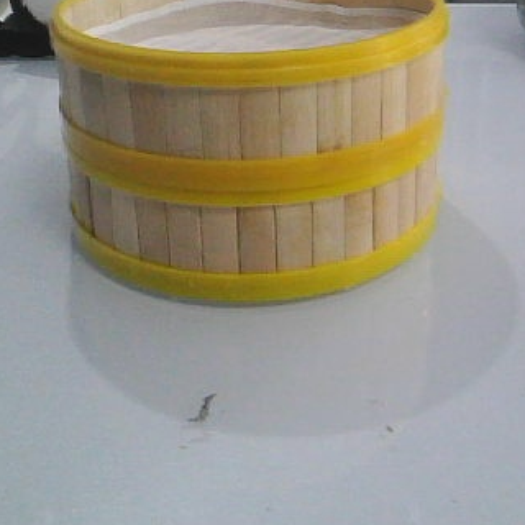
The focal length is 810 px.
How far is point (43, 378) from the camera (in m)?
0.356
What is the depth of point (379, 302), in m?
0.407
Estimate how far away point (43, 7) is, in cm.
74.1
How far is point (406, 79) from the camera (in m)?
0.395
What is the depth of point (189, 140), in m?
0.372
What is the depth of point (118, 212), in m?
0.404
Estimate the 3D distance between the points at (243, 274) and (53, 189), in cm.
19.2
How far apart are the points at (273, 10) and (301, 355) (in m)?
0.270
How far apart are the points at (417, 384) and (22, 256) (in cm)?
23.3
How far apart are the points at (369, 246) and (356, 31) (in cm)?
17.6
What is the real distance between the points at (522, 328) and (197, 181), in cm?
17.1
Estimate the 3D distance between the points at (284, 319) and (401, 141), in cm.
10.5
